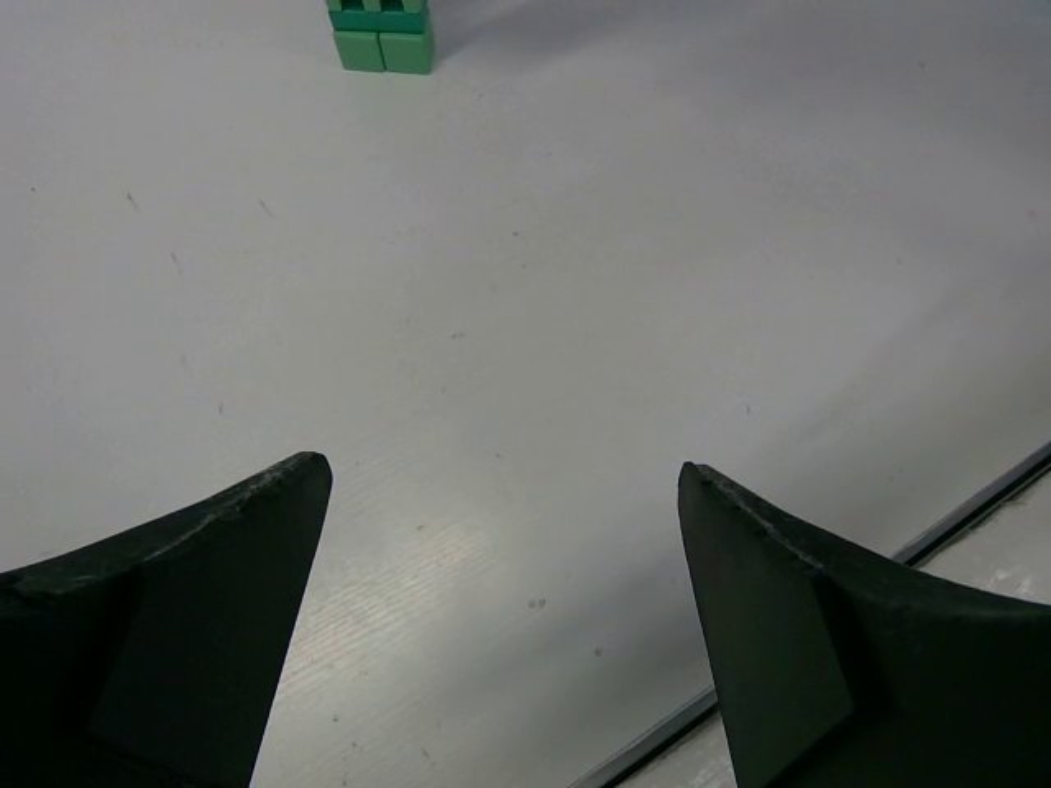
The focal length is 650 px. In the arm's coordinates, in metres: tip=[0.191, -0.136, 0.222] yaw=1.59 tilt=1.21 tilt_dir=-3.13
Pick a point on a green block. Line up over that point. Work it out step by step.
Green block: pixel (358, 48)
Where the gripper would land: (503, 555)
Gap right in the picture ≈ -0.102 m
Gap up in the picture ≈ 0.322 m
Picture right, in the arm's axes = (cos(yaw), sin(yaw)) = (cos(1.59), sin(1.59)) = (-0.019, 1.000)
Picture up, in the arm's axes = (-sin(yaw), cos(yaw)) = (-1.000, -0.019)
Move = gap right × picture right + gap up × picture up = -0.102 × (-0.019, 1.000) + 0.322 × (-1.000, -0.019) = (-0.320, -0.108) m
Goal = tip + move = (0.191, -0.136) + (-0.320, -0.108) = (-0.129, -0.244) m
Distance to move = √((-0.320)² + (-0.108)²) = 0.338 m
Lined up before moving (within 0.02 m)? 0.338 ≥ 0.02, so no
